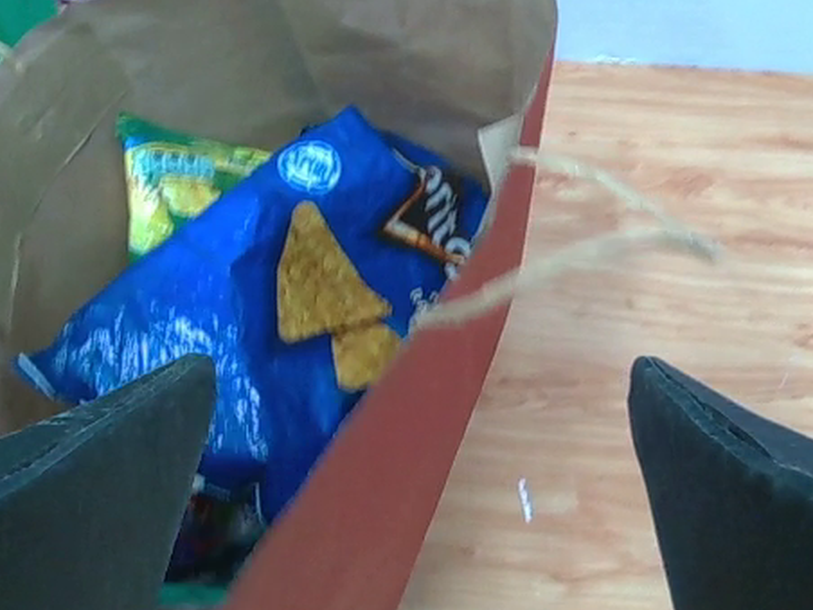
Which side of the image has the green packet at <178, 171> in it, left or right?

left

Holding the green packet at <178, 171> still, which way must the gripper be shifted, right or left as the camera sees it, to end up at the green packet at <178, 171>?

left

